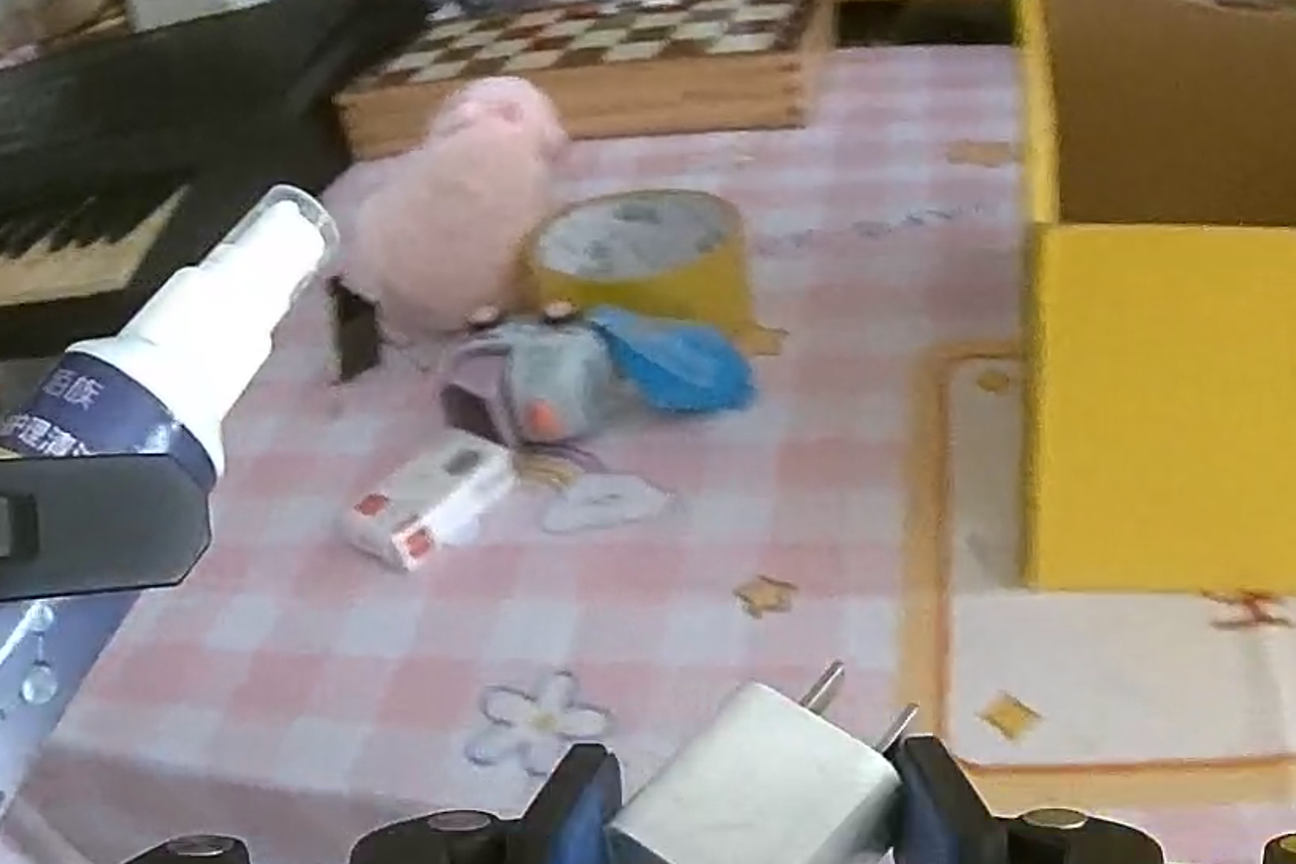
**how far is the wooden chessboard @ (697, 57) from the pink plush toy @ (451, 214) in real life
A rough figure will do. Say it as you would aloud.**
Two hundred twenty-six millimetres

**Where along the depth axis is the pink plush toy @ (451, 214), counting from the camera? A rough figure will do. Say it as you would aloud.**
Four hundred forty-seven millimetres

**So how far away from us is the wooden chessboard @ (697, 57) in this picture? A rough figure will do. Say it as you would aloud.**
Six hundred fourteen millimetres

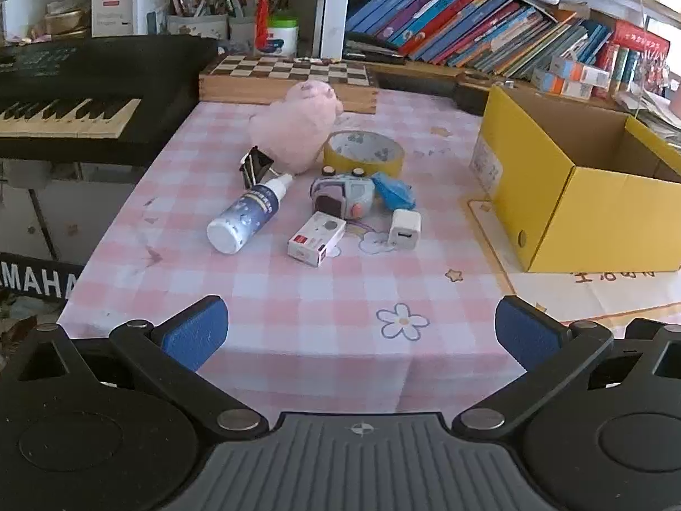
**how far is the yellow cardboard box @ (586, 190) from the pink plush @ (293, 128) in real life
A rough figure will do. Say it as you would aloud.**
Two hundred ninety millimetres

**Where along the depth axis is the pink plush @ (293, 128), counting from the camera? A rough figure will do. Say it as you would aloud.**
Four hundred twenty-two millimetres

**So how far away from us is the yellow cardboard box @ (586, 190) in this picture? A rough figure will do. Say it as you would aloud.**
Three hundred nineteen millimetres

